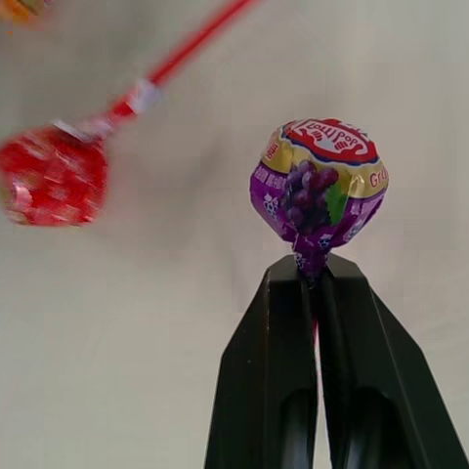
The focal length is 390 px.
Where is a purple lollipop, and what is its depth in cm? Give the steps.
Position in the image: (319, 191)
Opposite edges: (273, 229), (362, 132)
Span in pixels = sqrt((362 - 273)^2 + (229 - 132)^2) = 132 px
Physical span ≈ 3.1 cm
Distance = focal length * physical span / span in pixels = 390 * 3.1 / 132 = 9.2 cm
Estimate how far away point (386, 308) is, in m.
0.076
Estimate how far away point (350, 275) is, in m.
0.084
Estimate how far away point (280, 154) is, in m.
0.087
